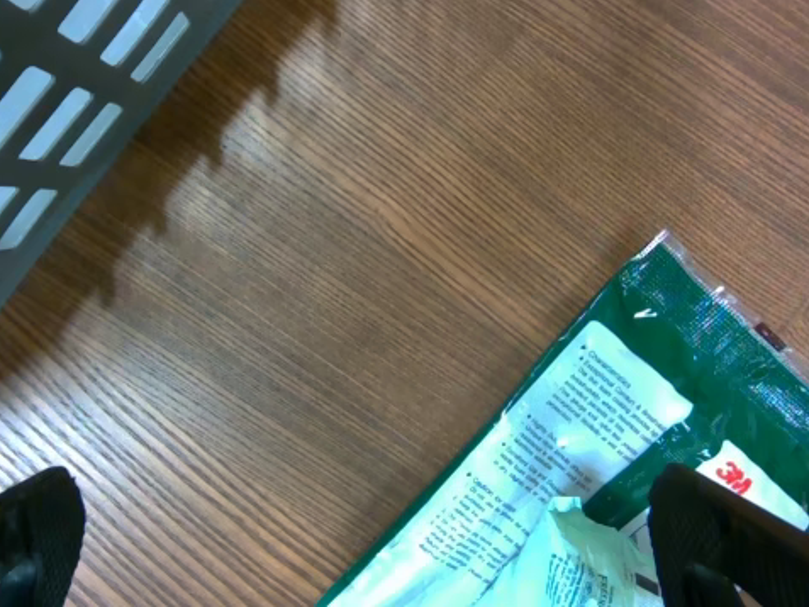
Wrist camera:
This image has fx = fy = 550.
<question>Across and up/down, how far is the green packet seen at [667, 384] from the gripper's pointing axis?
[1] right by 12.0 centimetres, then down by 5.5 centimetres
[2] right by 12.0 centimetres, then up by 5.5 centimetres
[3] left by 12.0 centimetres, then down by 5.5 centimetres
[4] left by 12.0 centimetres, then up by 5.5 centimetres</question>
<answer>[1] right by 12.0 centimetres, then down by 5.5 centimetres</answer>
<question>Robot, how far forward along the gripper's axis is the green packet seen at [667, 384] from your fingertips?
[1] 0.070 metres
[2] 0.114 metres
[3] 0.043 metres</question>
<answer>[2] 0.114 metres</answer>
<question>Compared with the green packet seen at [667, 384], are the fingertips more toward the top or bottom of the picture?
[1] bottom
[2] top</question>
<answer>[1] bottom</answer>
